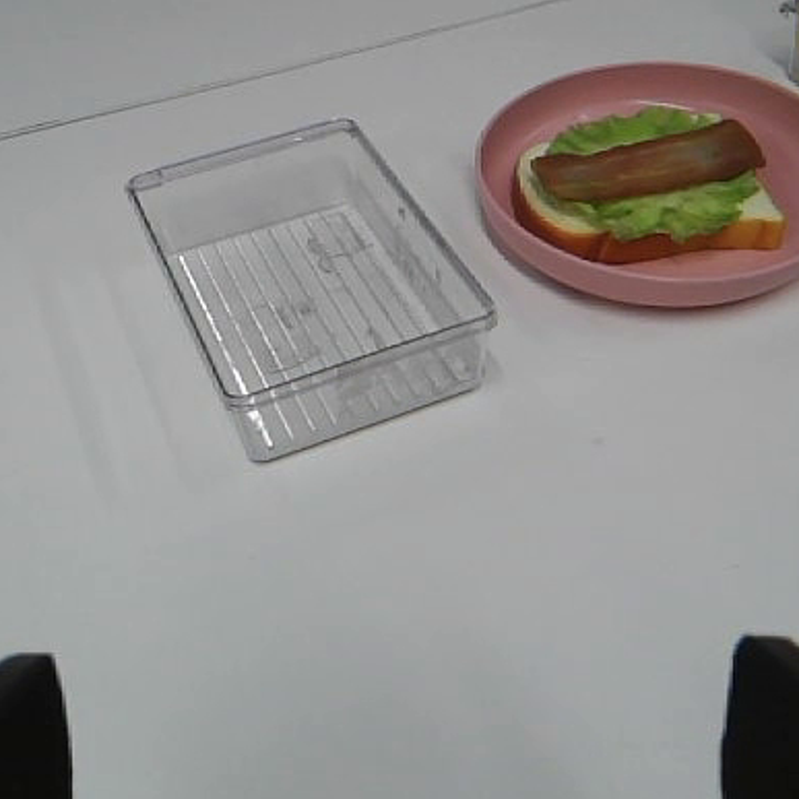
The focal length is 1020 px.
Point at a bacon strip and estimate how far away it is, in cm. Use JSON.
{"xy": [719, 151], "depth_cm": 56.4}
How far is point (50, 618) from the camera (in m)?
0.423
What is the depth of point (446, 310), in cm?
52.0
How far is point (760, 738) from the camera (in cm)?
11.0
